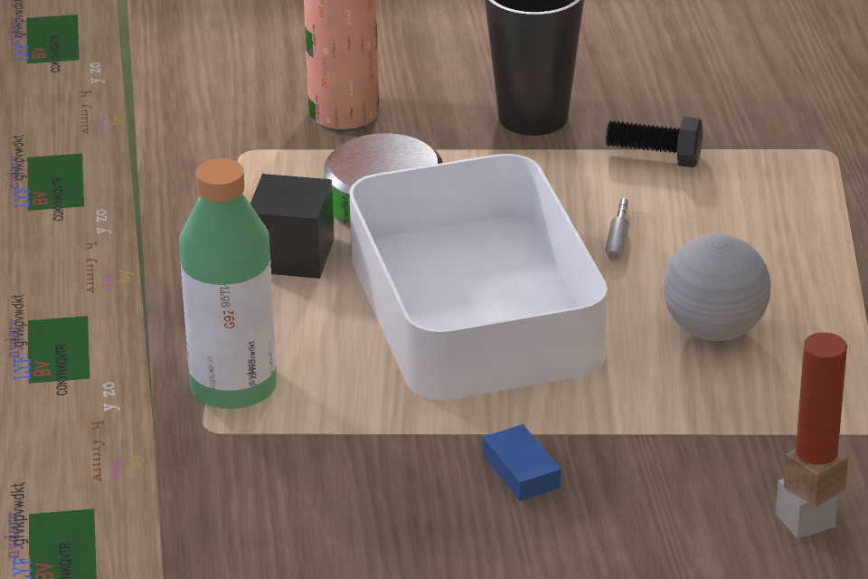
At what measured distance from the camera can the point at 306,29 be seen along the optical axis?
2129mm

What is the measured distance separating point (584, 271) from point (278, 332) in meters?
0.210

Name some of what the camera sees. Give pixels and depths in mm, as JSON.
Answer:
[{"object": "ball", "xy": [717, 287], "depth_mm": 1896}, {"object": "bottle", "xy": [227, 292], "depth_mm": 1835}]

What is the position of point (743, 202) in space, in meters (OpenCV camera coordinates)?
(0.222, -0.062, 2.079)

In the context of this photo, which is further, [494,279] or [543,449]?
[494,279]

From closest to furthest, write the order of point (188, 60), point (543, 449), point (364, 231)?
point (543, 449)
point (364, 231)
point (188, 60)

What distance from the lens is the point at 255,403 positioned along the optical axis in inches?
74.47

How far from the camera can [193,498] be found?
5.953 feet

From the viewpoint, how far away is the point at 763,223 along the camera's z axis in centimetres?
205.7

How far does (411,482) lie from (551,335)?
14.2 centimetres

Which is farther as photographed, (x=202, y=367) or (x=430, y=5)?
(x=430, y=5)

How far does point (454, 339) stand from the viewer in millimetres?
1866

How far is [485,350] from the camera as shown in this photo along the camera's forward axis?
1.878 m

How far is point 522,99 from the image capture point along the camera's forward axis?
2.137 metres

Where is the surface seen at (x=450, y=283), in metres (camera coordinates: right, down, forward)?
(0.012, -0.004, 1.996)

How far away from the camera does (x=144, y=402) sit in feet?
10.052

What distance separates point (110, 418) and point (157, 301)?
3.514 ft

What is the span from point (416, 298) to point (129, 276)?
4.313ft
